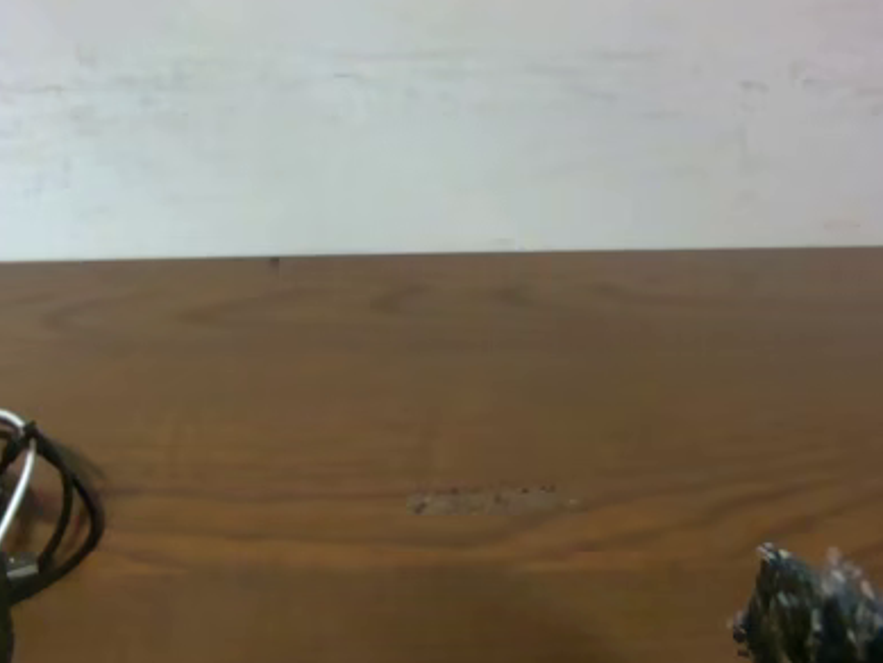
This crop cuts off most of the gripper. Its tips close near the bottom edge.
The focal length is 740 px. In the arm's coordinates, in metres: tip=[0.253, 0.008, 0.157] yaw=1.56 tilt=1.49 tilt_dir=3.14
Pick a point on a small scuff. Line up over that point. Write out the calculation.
Small scuff: pixel (489, 500)
Going straight down, the gripper lands: below the image
Gap right in the image ≈ 0.052 m
Gap up in the image ≈ 0.221 m
Image right, in the arm's axes = (cos(yaw), sin(yaw)) = (cos(1.56), sin(1.56)) = (0.011, 1.000)
Image up, in the arm's axes = (-sin(yaw), cos(yaw)) = (-1.000, 0.011)
Move = gap right * image right + gap up * image up = 0.052 * (0.011, 1.000) + 0.221 * (-1.000, 0.011) = (-0.220, 0.054) m
Goal = tip + move = (0.253, 0.008) + (-0.220, 0.054) = (0.033, 0.062) m
Length of the move = sqrt((-0.220)^2 + 0.054^2) = 0.227 m
Lined up before the move (within 0.02 m)? 0.227 >= 0.02, so no
